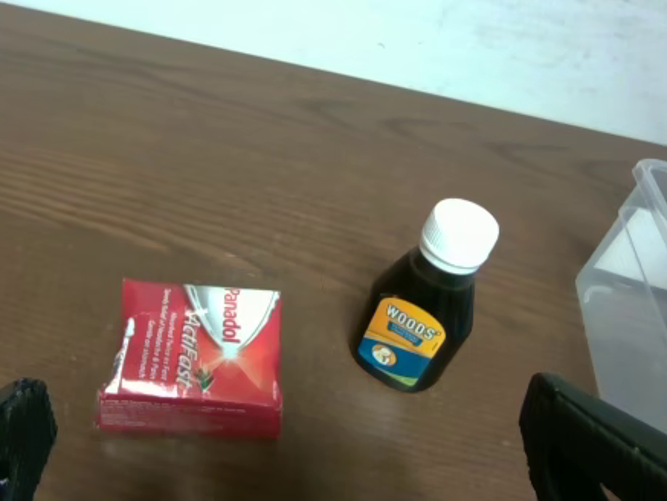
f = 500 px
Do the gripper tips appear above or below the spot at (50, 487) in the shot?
above
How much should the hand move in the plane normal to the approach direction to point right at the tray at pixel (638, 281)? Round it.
right: 22 cm, down: 9 cm
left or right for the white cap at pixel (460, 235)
right
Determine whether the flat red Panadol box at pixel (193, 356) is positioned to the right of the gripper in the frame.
no
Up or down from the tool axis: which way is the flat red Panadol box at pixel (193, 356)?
down
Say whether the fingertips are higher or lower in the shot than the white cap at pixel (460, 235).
lower
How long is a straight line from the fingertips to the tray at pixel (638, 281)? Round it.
30 cm
